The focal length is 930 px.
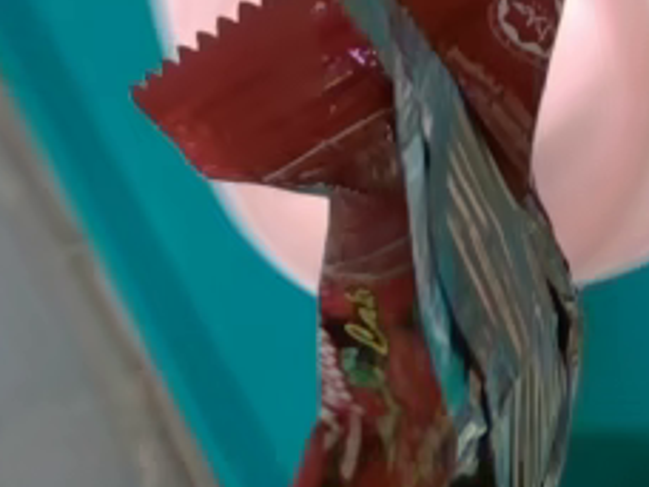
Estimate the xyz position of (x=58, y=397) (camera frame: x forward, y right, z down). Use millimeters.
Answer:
(335, -88, 52)

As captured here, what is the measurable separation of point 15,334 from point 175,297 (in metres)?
0.06

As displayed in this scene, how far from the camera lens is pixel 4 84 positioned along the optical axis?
12.40 inches

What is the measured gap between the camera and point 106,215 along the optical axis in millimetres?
304

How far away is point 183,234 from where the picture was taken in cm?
31.0

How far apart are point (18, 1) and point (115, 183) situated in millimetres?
62

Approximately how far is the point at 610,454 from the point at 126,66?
7.55 inches

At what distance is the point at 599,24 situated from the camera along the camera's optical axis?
0.24m

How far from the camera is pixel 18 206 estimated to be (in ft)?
1.06

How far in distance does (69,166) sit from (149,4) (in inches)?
2.17

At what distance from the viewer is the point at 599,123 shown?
0.25 metres

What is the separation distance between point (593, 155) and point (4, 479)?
23.5cm

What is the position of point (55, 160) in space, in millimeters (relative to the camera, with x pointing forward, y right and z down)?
(302, -80, -25)

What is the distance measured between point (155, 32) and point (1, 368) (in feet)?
0.42

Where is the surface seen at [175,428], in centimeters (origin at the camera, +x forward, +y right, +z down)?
(31.8, -4.7, 6.1)

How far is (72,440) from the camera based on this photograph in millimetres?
336

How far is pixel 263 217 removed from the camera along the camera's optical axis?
0.838ft

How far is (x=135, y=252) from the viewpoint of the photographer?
30.7 cm
